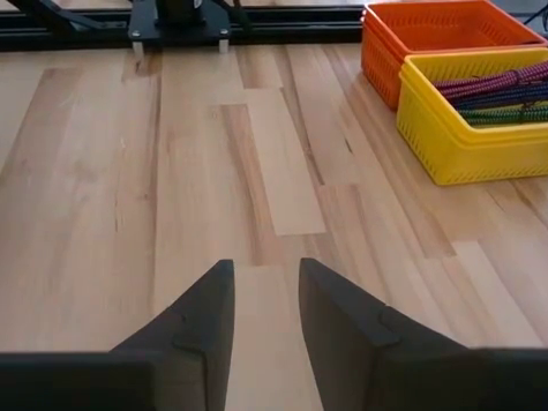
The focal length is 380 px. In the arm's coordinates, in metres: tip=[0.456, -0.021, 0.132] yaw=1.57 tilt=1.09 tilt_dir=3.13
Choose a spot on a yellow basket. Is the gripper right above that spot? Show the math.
Yellow basket: pixel (464, 154)
Going straight down, the gripper lands at: (246, 408)
Error right in the image ≈ 0.171 m
Error up in the image ≈ 0.170 m
Image right, in the arm's axes = (cos(yaw), sin(yaw)) = (cos(1.57), sin(1.57)) = (0.001, 1.000)
Image up, in the arm's axes = (-sin(yaw), cos(yaw)) = (-1.000, 0.001)
Move = error right · image right + error up · image up = 0.171 · (0.001, 1.000) + 0.170 · (-1.000, 0.001) = (-0.170, 0.171) m
Goal = tip + move = (0.456, -0.021) + (-0.170, 0.171) = (0.286, 0.150) m
Length of the move = √((-0.170)² + 0.171²) = 0.241 m
Lined up (within 0.02 m)? 0.241 ≥ 0.02, so no
